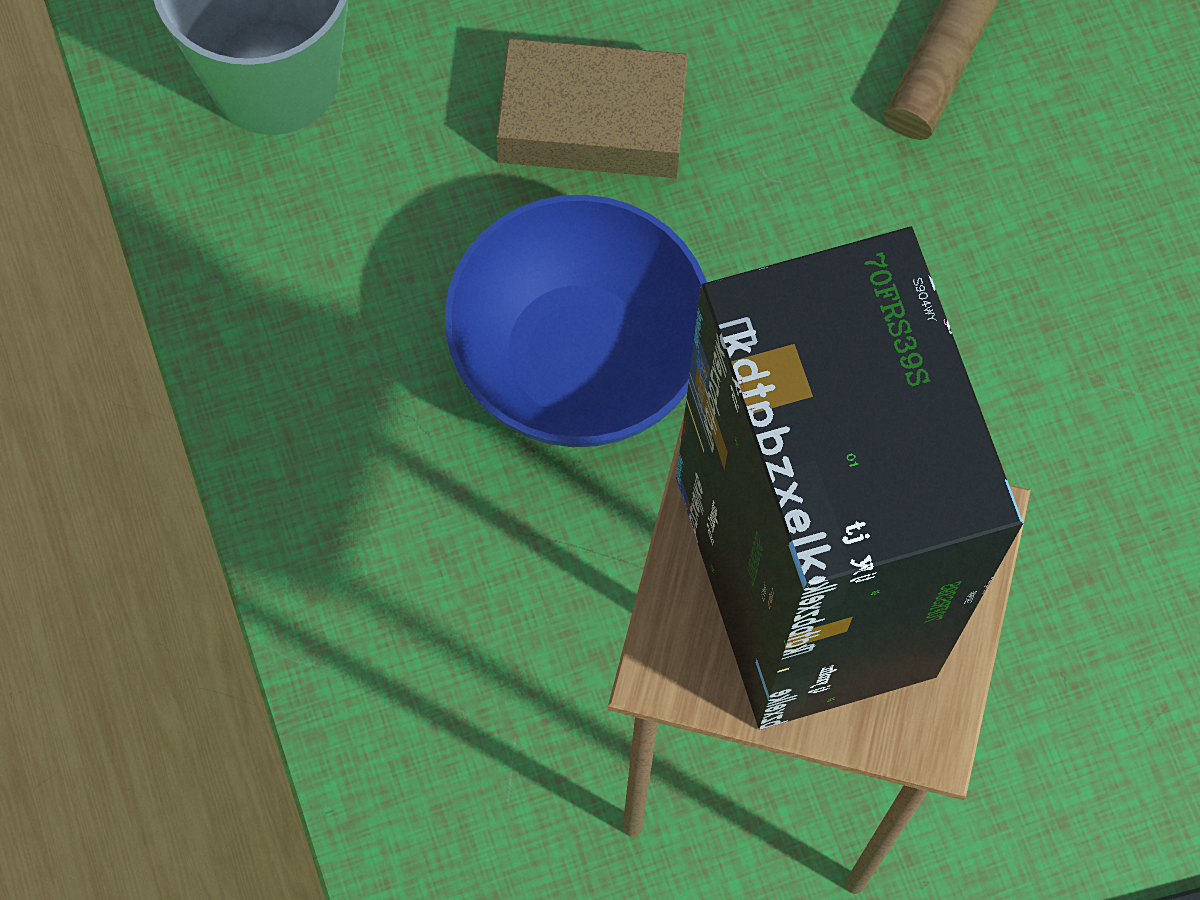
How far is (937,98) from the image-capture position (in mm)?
1194

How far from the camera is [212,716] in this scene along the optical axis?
1743 mm

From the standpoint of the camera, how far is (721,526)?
31.85 inches

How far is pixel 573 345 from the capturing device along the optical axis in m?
1.17

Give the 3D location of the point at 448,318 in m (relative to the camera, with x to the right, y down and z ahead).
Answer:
(-0.067, -0.059, 1.130)

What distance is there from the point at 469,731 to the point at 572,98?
0.983ft

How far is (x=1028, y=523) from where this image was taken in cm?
114.9

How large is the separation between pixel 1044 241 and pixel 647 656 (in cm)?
42.1

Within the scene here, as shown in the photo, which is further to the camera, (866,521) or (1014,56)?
(1014,56)

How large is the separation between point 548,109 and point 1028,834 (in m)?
0.40

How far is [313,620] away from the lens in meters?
1.13

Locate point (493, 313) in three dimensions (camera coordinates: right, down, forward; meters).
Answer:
(-0.049, -0.063, 1.166)

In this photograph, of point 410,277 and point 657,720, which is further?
point 410,277

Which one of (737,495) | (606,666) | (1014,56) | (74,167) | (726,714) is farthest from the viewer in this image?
(74,167)

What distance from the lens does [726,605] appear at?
0.85 metres

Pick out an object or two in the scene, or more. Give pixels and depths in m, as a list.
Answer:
- bowl (575, 320): 1.175 m

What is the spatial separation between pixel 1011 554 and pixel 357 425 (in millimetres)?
384

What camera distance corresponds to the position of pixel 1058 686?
1125 millimetres
